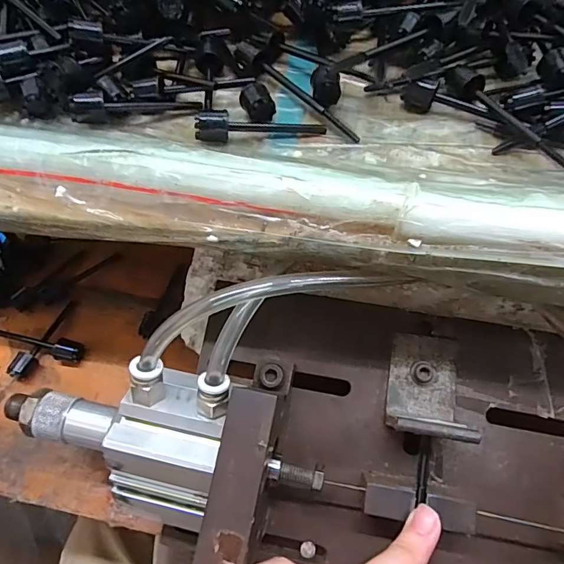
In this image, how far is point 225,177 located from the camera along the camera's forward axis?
0.632 feet

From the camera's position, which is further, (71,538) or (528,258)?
(71,538)

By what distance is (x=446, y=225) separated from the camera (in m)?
0.179

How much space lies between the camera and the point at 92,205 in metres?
0.205

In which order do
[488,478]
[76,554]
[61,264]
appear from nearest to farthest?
[488,478]
[61,264]
[76,554]

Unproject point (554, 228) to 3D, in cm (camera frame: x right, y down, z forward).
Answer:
(10.5, -2.1, 17.5)

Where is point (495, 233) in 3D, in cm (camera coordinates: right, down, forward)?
(8.4, -1.9, 17.8)

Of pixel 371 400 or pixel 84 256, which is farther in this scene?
pixel 84 256

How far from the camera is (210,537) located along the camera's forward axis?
176 millimetres

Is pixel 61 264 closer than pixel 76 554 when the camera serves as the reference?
Yes

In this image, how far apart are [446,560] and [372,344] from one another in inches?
4.47

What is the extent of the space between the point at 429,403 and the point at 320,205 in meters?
0.128

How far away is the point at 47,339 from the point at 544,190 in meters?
0.315

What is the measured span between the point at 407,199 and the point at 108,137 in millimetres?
140

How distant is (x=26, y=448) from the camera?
0.942 feet

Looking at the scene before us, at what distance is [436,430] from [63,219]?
19.2cm

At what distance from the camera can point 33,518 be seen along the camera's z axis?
69.4 cm

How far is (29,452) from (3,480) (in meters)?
0.021

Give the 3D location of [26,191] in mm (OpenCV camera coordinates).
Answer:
(-119, -42, 212)

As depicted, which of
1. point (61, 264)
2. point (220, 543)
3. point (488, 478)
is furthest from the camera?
point (61, 264)

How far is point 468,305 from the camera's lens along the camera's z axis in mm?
272

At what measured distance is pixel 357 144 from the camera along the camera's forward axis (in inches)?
8.68

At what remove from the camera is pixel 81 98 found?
21.4cm
